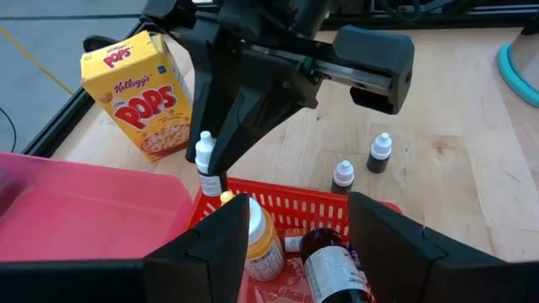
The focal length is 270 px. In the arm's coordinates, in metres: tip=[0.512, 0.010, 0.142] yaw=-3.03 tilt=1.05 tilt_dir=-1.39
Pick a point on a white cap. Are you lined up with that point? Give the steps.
White cap: pixel (256, 218)
Where the gripper would land, going straight down: (305, 276)
Offset right in the image ≈ -0.025 m
Offset up in the image ≈ 0.015 m
Image right, in the arm's axes = (cos(yaw), sin(yaw)) = (cos(-3.03), sin(-3.03)) = (-0.994, -0.111)
Image up, in the arm's axes = (-sin(yaw), cos(yaw)) = (0.111, -0.994)
Move = offset right · image right + offset up · image up = -0.025 · (-0.994, -0.111) + 0.015 · (0.111, -0.994) = (0.027, -0.012) m
Target = tip + move = (0.512, 0.010) + (0.027, -0.012) = (0.539, -0.002) m
Length of the move = √(0.027² + (-0.012)²) = 0.030 m
Lined up (within 0.02 m)? 0.030 ≥ 0.02, so no
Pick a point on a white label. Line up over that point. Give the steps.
White label: pixel (333, 269)
Where the gripper would land, going straight down: (305, 276)
Offset right in the image ≈ 0.018 m
Offset up in the image ≈ 0.000 m
Image right, in the arm's axes = (cos(yaw), sin(yaw)) = (cos(-3.03), sin(-3.03)) = (-0.994, -0.111)
Image up, in the arm's axes = (-sin(yaw), cos(yaw)) = (0.111, -0.994)
Move = offset right · image right + offset up · image up = 0.018 · (-0.994, -0.111) + 0.000 · (0.111, -0.994) = (-0.018, -0.002) m
Target = tip + move = (0.512, 0.010) + (-0.018, -0.002) = (0.494, 0.008) m
Length of the move = √((-0.018)² + (-0.002)²) = 0.018 m
Lined up before the move (within 0.02 m)? 0.018 < 0.02, so yes
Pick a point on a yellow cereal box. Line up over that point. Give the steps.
Yellow cereal box: pixel (143, 93)
Where the gripper would land, going straight down: (305, 276)
Offset right in the image ≈ -0.135 m
Offset up in the image ≈ 0.148 m
Image right, in the arm's axes = (cos(yaw), sin(yaw)) = (cos(-3.03), sin(-3.03)) = (-0.994, -0.111)
Image up, in the arm's axes = (-sin(yaw), cos(yaw)) = (0.111, -0.994)
Move = offset right · image right + offset up · image up = -0.135 · (-0.994, -0.111) + 0.148 · (0.111, -0.994) = (0.151, -0.132) m
Target = tip + move = (0.512, 0.010) + (0.151, -0.132) = (0.663, -0.122) m
Length of the move = √(0.151² + (-0.132)²) = 0.201 m
Lined up before the move (within 0.02 m)? 0.201 ≥ 0.02, so no
